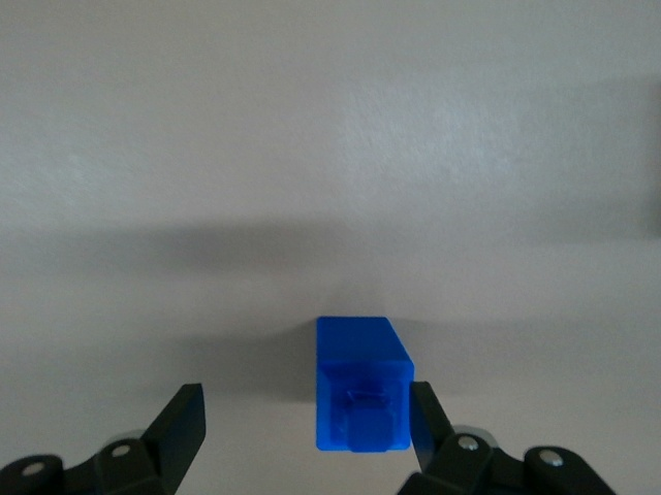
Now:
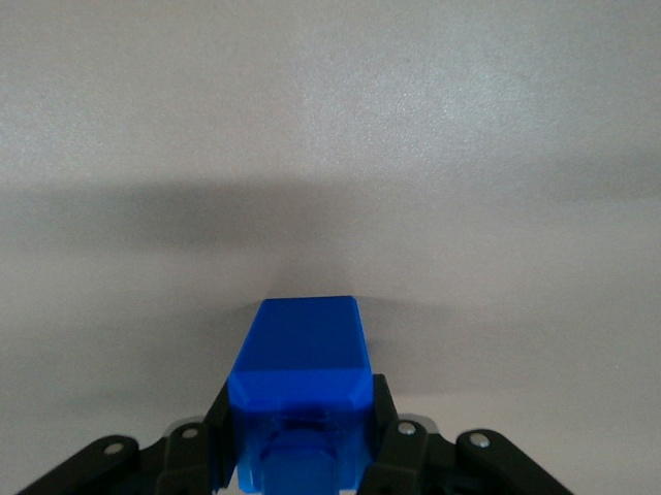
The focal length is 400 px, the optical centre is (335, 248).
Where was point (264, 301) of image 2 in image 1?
[319, 318]
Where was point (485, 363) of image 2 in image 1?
[488, 371]
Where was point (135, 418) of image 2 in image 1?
[210, 411]
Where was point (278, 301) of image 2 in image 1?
[329, 318]
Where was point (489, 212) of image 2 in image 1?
[486, 252]
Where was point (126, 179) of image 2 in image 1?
[217, 226]
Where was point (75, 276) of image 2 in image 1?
[175, 297]
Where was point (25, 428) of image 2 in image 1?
[126, 416]
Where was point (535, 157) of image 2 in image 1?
[520, 210]
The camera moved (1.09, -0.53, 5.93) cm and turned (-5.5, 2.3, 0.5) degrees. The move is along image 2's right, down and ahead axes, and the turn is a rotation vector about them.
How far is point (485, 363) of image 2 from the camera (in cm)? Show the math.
Match in image 1: (488, 371)
Lens distortion: small
Corrected for the turn = (488, 371) rotated by (5.5, -2.3, -0.5) degrees = (467, 327)
Shift in y = 327 - 363 = -36 px
Pixels from centre = 327 - 248 = 79 px
Depth = (focal length * move down - pixels from centre * move ahead) / shift = (400 * (-0.53) - 79 * 5.93) / (-36) = (-212 - 468.47) / (-36) = -680.47 / (-36) = 18.9 cm
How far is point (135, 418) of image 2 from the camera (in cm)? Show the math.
Match in image 1: (210, 411)
Lens distortion: small
Corrected for the turn = (210, 411) rotated by (5.5, -2.3, -0.5) degrees = (198, 371)
Shift in x = 198 - 135 = 63 px
Pixels from centre = 198 - 335 = -137 px
Depth = (focal length * move right - pixels from centre * move ahead) / shift = (400 * 1.09 - (-137) * 5.93) / 63 = (436 - (-812.41)) / 63 = 1248.41 / 63 = 19.8 cm
